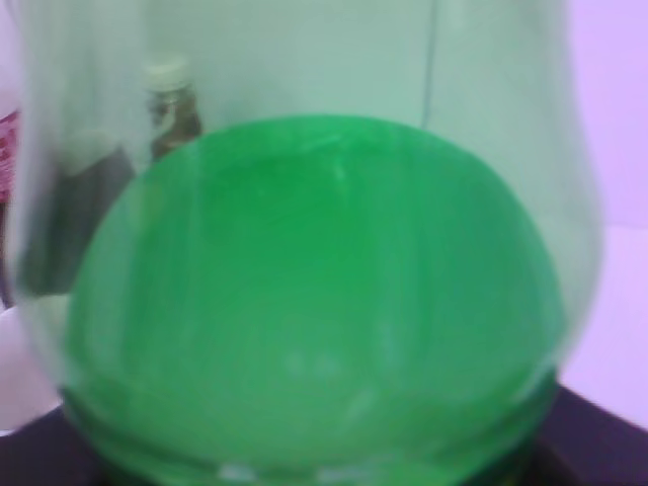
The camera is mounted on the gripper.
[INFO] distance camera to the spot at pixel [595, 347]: 30.5 cm.
